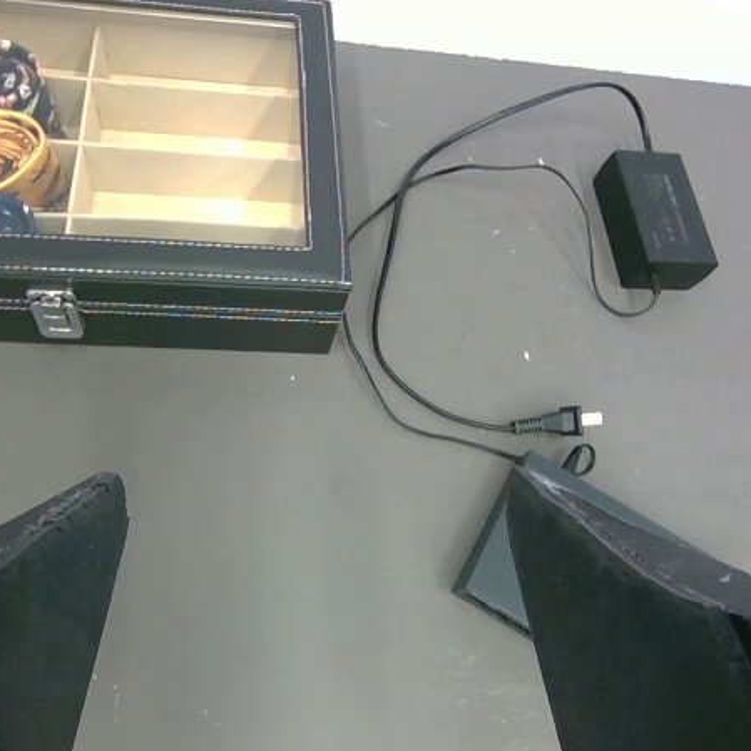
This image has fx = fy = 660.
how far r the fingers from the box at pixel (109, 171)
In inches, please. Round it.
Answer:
roughly 15 in
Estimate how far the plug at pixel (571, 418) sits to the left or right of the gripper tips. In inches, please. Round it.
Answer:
right by 7 in
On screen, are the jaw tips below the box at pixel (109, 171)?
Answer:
yes
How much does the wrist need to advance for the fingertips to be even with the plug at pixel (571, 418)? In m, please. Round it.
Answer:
roughly 0.19 m
